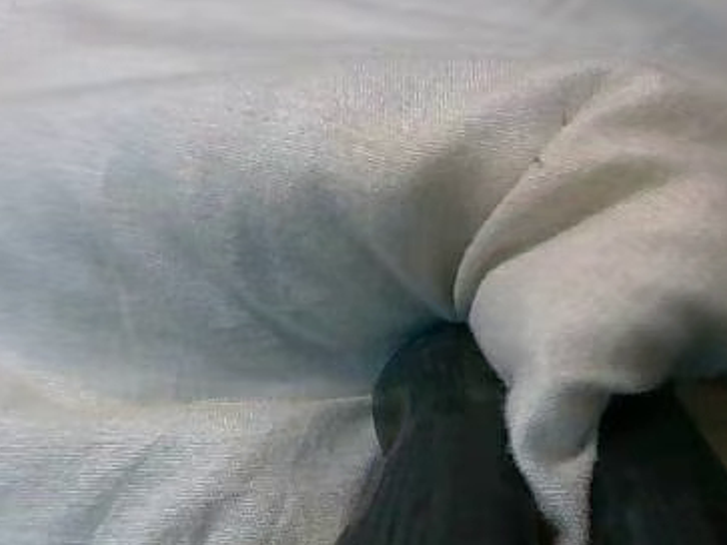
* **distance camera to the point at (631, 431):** 6.5 centimetres
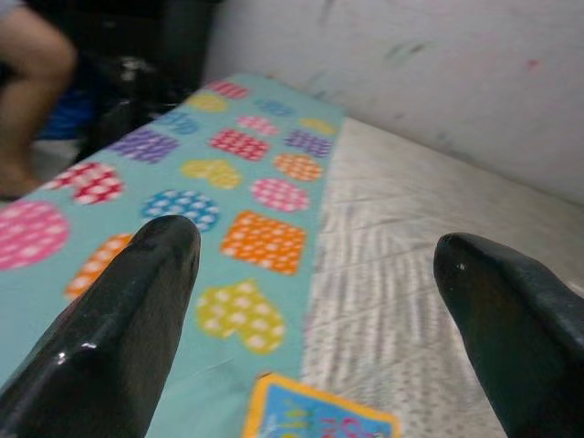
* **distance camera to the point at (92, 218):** 55.7 centimetres
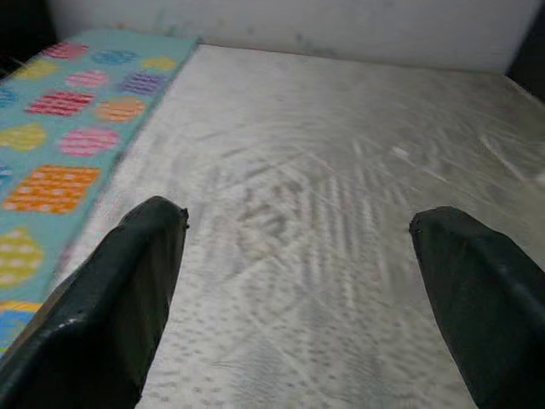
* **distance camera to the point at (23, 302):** 48.0 centimetres
